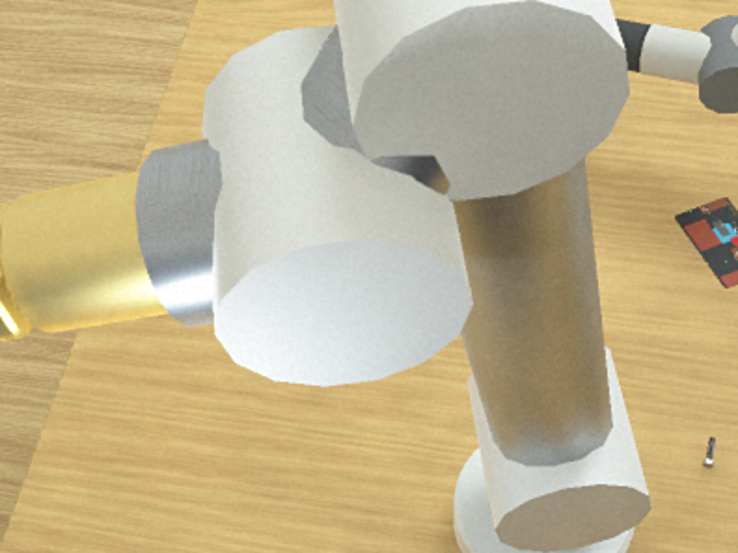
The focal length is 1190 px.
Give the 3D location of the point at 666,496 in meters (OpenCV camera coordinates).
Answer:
(0.228, 0.168, 0.901)

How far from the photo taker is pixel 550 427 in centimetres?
68.4

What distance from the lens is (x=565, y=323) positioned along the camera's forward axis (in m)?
0.601

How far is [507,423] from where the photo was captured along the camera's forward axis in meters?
0.696

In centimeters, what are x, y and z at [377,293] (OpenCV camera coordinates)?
(0.3, 0.7, 45.7)

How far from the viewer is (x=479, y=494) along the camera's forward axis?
0.871 m

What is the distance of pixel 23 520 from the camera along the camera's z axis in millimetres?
914

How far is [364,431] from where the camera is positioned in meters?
0.946

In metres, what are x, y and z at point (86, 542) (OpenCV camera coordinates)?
(-0.216, 0.204, 0.901)

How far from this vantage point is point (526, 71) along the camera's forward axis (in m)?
0.425

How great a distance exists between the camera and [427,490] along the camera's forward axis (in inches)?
35.93

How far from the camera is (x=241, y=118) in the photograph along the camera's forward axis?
0.478 m

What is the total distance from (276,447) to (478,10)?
596 millimetres
